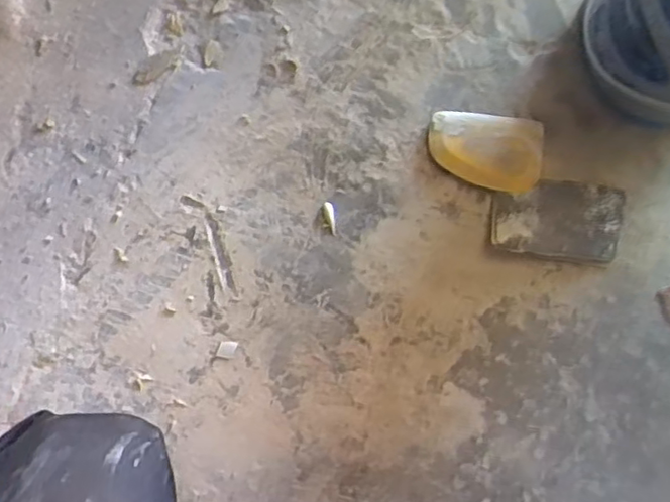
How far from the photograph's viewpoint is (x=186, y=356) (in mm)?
571

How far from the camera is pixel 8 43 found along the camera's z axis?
1.862ft

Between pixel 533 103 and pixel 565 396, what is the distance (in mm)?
262

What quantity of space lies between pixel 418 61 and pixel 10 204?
0.39 metres

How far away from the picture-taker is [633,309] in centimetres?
55.8

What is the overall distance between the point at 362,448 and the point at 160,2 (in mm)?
440

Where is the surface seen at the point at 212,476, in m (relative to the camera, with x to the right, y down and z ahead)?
(-0.109, 0.201, 0.565)

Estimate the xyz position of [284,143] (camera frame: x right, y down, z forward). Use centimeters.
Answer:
(-4.6, -9.7, 57.1)

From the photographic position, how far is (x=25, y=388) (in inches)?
22.38

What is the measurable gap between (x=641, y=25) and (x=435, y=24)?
172mm

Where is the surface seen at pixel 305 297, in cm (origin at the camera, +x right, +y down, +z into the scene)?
(-2.7, 4.2, 56.9)

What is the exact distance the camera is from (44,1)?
571 mm

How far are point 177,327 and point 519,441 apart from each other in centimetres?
32.2

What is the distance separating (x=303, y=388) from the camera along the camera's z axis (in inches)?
22.40

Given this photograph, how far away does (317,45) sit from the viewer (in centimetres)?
57.0

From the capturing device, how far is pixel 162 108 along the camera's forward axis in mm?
573

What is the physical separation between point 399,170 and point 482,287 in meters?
0.13

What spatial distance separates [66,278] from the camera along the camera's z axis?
0.57 metres
